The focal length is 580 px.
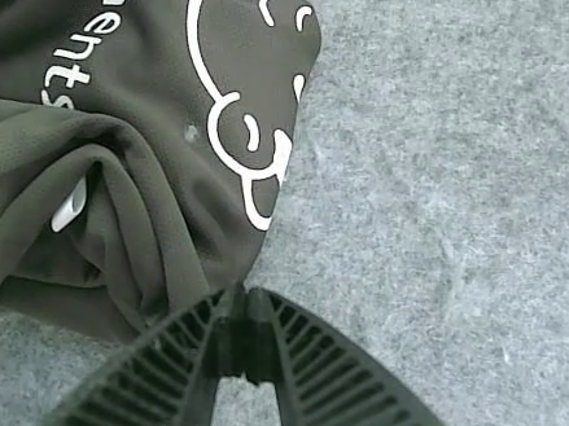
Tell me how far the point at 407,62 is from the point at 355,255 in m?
0.080

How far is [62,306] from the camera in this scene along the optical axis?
0.567 ft

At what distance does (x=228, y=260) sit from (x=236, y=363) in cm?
5.5

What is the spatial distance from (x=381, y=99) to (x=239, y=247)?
0.090 m

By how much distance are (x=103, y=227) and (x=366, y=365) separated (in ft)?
0.284

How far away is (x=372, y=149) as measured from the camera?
0.710 feet

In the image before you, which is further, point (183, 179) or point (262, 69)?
point (262, 69)

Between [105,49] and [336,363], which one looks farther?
[105,49]

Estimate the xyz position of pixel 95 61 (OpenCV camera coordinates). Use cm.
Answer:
(-5.6, -4.5, 17.6)

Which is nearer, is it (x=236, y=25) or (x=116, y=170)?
(x=116, y=170)

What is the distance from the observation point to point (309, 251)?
208 millimetres

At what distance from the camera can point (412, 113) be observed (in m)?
0.219

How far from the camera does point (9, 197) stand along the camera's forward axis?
16.0cm

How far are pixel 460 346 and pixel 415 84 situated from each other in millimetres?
99

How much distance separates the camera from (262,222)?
175 millimetres

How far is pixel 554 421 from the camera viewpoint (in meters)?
0.185

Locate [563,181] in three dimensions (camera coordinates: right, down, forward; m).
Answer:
(0.100, -0.011, 0.205)

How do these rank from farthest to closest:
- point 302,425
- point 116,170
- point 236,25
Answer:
point 236,25, point 116,170, point 302,425

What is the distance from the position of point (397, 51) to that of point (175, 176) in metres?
0.113

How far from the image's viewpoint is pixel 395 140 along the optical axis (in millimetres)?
216

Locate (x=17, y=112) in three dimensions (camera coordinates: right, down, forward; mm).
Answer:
(-77, -29, 173)

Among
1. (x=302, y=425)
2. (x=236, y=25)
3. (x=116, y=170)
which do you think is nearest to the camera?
(x=302, y=425)

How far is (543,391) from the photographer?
0.187m
